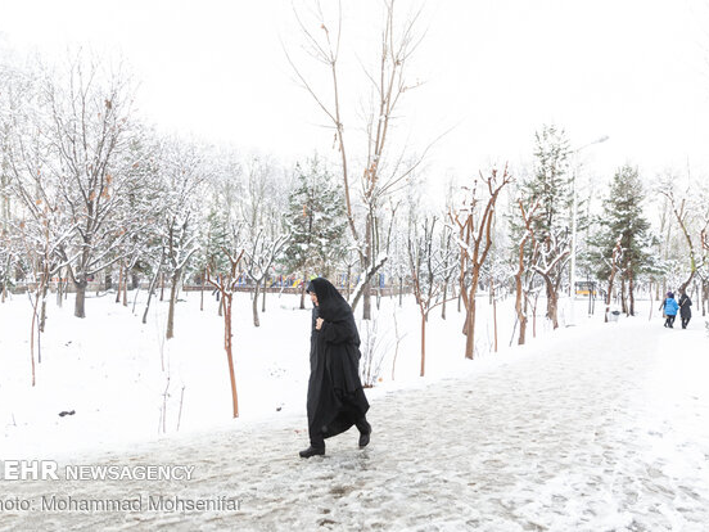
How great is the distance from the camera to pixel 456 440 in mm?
4901

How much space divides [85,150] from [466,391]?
47.2 ft

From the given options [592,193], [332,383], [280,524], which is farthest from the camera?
[592,193]

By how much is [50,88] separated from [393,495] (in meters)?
17.3

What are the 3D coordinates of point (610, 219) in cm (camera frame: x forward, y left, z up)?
(3374, -1928, 353)

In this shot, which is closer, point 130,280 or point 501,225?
point 130,280

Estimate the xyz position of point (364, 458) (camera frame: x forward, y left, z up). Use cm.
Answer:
(440, -9, -189)

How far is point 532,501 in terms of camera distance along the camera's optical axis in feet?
10.9

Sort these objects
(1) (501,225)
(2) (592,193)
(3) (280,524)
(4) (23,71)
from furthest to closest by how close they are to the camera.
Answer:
(1) (501,225)
(2) (592,193)
(4) (23,71)
(3) (280,524)

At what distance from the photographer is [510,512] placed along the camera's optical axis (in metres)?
3.16

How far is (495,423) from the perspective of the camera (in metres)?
5.60

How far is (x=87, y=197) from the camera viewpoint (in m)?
14.9

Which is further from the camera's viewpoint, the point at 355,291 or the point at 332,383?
the point at 355,291

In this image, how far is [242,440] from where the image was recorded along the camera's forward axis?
17.4 ft

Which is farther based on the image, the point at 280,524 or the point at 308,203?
the point at 308,203

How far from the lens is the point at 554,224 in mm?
28498

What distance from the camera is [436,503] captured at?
3304 millimetres

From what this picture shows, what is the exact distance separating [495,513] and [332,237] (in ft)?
91.1

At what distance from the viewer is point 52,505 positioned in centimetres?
352

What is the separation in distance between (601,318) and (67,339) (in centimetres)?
2971

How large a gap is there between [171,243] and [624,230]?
3129 cm

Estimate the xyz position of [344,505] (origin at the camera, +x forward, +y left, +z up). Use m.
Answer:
(3.30, 0.07, -1.77)

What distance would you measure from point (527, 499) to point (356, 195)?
23.7 feet
